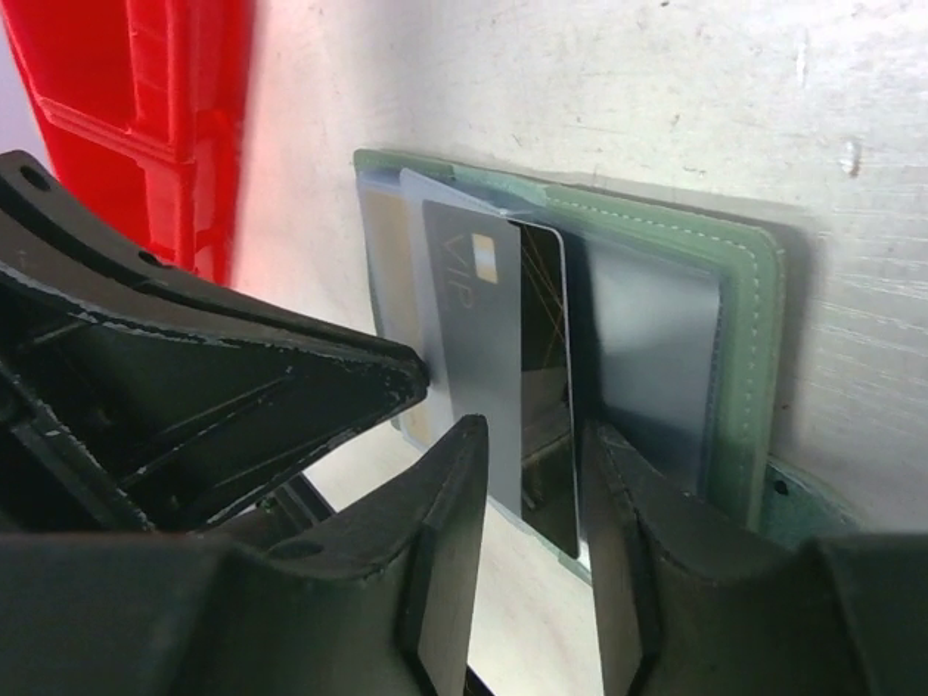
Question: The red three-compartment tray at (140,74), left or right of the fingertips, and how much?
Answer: left by 176 mm

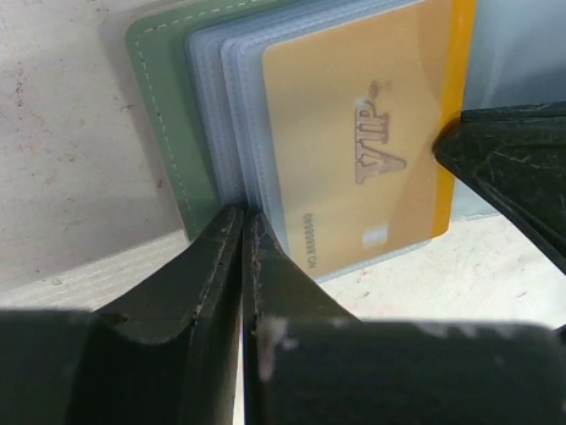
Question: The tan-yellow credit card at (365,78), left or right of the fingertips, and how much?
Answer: right by 31 mm

